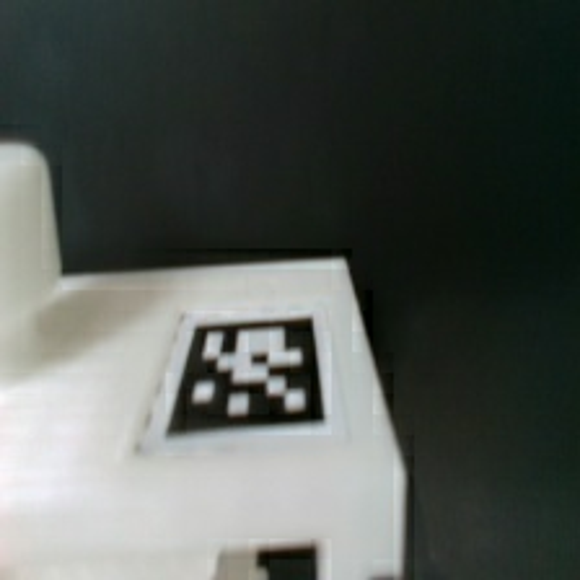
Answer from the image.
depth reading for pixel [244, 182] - 3.5 in
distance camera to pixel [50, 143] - 3.4 in
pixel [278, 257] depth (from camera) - 3.6 in
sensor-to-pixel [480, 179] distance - 3.5 in
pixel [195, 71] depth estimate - 3.3 in
